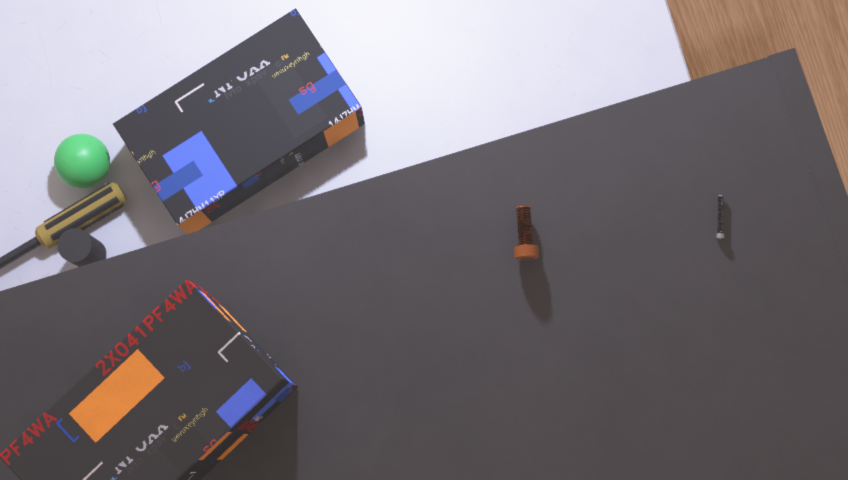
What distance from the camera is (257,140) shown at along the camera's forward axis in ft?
3.68

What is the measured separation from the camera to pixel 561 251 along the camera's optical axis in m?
0.77

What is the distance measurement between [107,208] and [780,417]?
598 mm

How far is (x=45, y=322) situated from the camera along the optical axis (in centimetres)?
76.3

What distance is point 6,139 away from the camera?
118.3cm

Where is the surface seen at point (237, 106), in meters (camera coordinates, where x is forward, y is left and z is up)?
(1.125, 0.141, 0.101)

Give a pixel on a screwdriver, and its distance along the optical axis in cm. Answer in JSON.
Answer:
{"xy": [71, 219], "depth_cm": 115.3}

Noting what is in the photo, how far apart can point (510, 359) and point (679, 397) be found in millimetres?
88

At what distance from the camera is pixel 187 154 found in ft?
3.67

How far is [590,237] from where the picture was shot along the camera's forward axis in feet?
2.52

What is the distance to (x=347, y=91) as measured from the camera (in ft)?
3.69

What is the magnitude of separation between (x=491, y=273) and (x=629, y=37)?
48.1 centimetres

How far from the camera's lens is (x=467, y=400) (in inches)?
29.79

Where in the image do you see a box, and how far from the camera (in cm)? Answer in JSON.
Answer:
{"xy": [240, 122], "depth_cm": 112.3}

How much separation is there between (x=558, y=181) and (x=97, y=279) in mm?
244

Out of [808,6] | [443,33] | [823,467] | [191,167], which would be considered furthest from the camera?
[808,6]

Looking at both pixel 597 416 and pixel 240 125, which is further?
pixel 240 125

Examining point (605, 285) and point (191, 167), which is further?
point (191, 167)

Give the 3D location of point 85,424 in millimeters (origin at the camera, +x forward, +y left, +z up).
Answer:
(676, 154, -84)
